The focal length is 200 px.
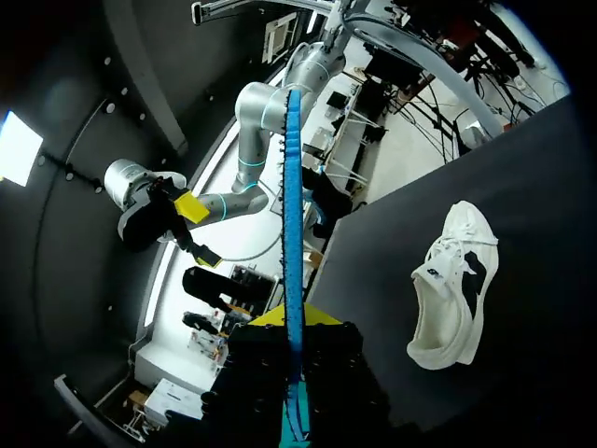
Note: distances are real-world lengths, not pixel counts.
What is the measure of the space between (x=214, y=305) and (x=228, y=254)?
1347 millimetres

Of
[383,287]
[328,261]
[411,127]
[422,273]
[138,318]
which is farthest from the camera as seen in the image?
[138,318]

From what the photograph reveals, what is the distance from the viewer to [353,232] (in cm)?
86.3

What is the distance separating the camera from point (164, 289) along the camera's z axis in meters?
2.926

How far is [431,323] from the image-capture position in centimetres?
21.1

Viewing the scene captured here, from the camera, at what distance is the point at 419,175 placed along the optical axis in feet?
5.520

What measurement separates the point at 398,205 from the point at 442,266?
407mm

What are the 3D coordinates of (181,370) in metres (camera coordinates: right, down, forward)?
(-2.056, 2.516, 2.376)

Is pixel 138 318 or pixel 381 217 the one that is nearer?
pixel 381 217

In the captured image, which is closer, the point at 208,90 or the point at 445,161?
the point at 445,161

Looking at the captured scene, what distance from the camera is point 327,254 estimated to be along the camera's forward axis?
107.0 centimetres

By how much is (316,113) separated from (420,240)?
438.4cm

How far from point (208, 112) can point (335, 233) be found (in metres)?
3.487

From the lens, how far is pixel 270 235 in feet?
11.055

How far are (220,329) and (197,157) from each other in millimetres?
2841

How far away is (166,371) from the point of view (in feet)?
6.943

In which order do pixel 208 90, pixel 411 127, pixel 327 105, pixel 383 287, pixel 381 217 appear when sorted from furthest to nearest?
pixel 327 105
pixel 208 90
pixel 411 127
pixel 381 217
pixel 383 287

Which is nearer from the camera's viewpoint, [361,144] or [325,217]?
[325,217]

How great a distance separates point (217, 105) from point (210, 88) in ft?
1.383

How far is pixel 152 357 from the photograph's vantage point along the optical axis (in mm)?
2212

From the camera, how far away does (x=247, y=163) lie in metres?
0.603

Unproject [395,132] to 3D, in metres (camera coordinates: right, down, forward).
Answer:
(1.591, -1.567, 2.630)

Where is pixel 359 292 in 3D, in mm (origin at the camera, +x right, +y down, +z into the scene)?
(201, 205, 588)
